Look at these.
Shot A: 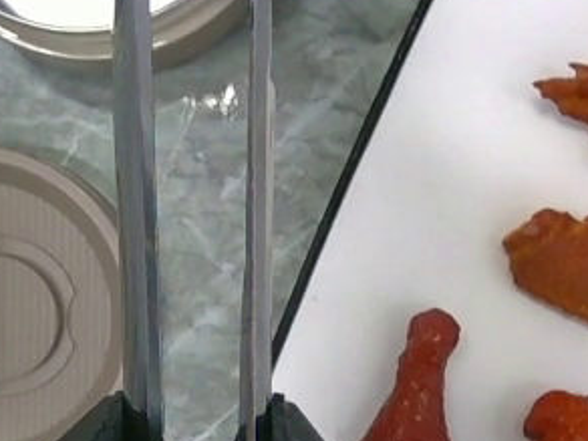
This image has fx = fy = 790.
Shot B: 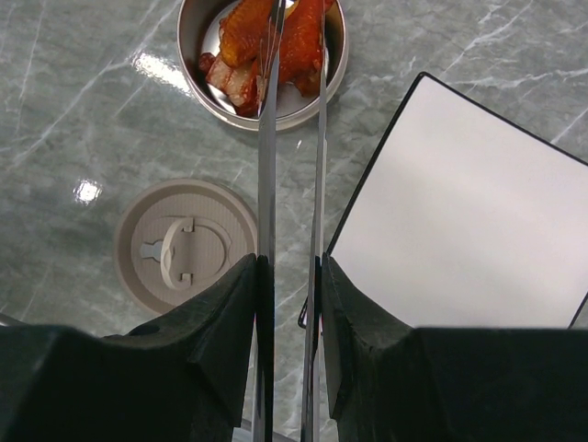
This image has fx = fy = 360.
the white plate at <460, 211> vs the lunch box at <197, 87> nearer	The lunch box.
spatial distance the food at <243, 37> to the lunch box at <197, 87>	4.4 cm.
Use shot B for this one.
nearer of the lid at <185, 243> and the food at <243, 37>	The food.
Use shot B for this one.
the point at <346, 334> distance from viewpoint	7.3 cm.
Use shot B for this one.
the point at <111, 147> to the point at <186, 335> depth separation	21.8 cm.
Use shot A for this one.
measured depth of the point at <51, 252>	26.2 cm.
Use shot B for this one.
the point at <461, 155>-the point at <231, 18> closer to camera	The point at <231, 18>.
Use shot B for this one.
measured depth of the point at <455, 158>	28.1 cm.
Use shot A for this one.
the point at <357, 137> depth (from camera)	27.9 cm.
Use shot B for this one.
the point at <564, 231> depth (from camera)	29.2 cm.
